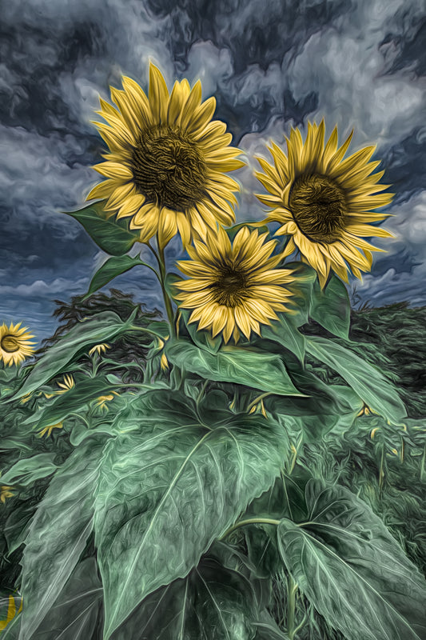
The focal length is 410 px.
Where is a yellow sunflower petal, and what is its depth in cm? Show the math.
Location: (157, 94)
Edge pixels: (154, 65), (161, 122)
Span in pixels = sqrt((161 - 154)^2 + (122 - 65)^2) = 57 px
Actual span ≈ 6.4 cm
Depth = focal length * actual span / span in pixels = 410 * 6.4 / 57 = 46.0 cm
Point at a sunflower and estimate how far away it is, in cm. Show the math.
Location: (165, 160)
Edge pixels: (129, 78), (189, 242)
Span in pixels = sqrt((189 - 129)^2 + (242 - 78)^2) = 175 px
Actual span ≈ 19.7 cm
Depth = focal length * actual span / span in pixels = 410 * 19.7 / 175 = 46.2 cm
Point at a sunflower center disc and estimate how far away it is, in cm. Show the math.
Location: (169, 169)
Edge pixels: (148, 130), (190, 206)
Span in pixels = sqrt((190 - 148)^2 + (206 - 130)^2) = 87 px
Actual span ≈ 9.9 cm
Depth = focal length * actual span / span in pixels = 410 * 9.9 / 87 = 46.7 cm
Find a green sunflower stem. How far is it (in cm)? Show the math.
Location: (163, 285)
Edge pixels: (157, 235), (173, 337)
Span in pixels = sqrt((173 - 157)^2 + (337 - 235)^2) = 103 px
Actual span ≈ 11.1 cm
Depth = focal length * actual span / span in pixels = 410 * 11.1 / 103 = 44.2 cm
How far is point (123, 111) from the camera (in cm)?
45.1
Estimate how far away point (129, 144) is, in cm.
45.5
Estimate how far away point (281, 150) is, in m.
0.463
